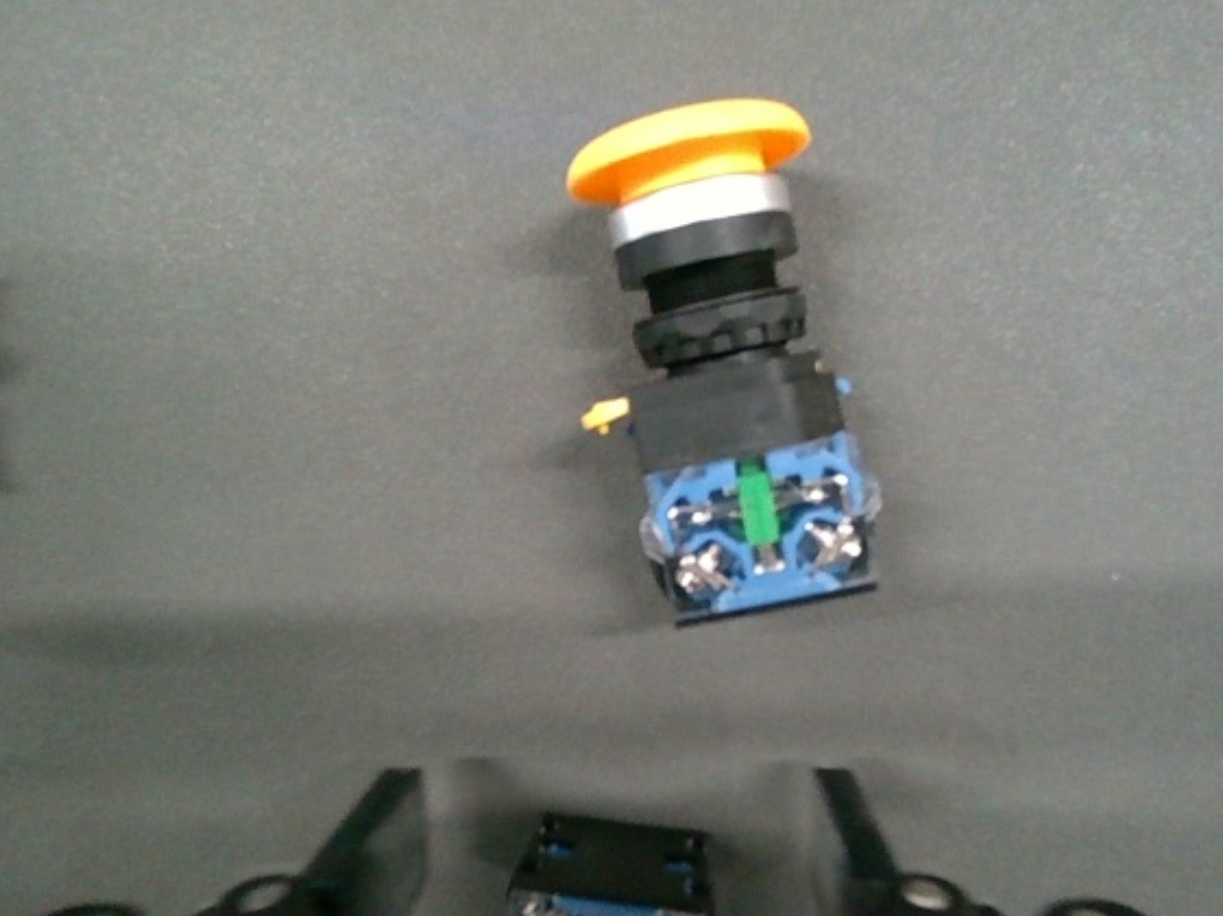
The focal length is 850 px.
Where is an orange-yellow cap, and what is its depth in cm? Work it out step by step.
Location: (733, 136)
Opposite edges: (567, 175), (802, 120)
Apparent size = √((802 - 567)² + (175 - 120)²) = 241 px
Physical size ≈ 3.6 cm
Distance = focal length × physical size / apparent size = 850 × 3.6 / 241 = 12.7 cm
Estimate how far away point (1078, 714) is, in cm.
15.8
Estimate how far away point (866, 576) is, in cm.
13.3
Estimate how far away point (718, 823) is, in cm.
16.4
